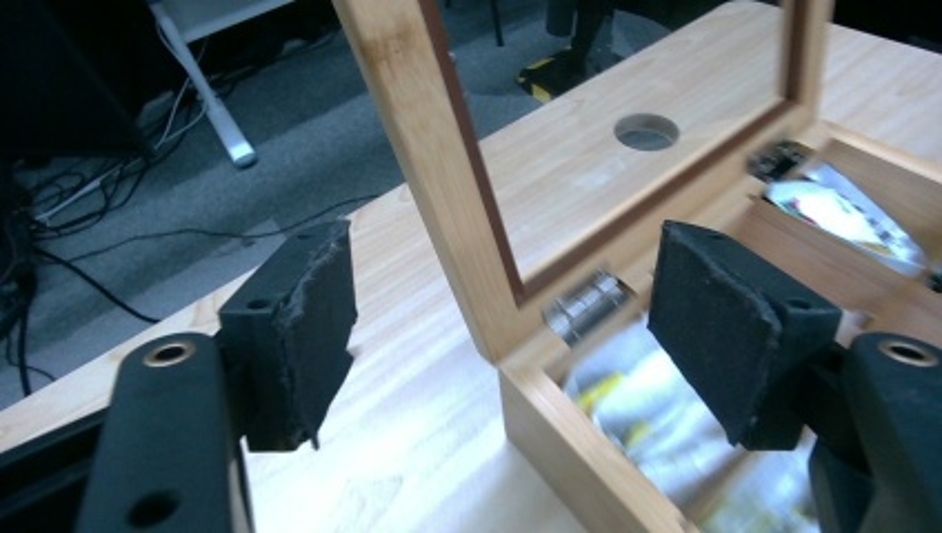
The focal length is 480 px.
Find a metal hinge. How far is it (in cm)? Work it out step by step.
Pixel: (589, 303)
Endpoints: (574, 288), (601, 320)
Span in the image = sqrt((601 - 574)^2 + (320 - 288)^2) = 42 px
Real span ≈ 1.7 cm
Distance = focal length * real span / span in the image = 480 * 1.7 / 42 = 19.4 cm
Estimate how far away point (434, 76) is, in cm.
13.4
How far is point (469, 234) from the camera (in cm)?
16.0
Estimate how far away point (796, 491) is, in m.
0.169
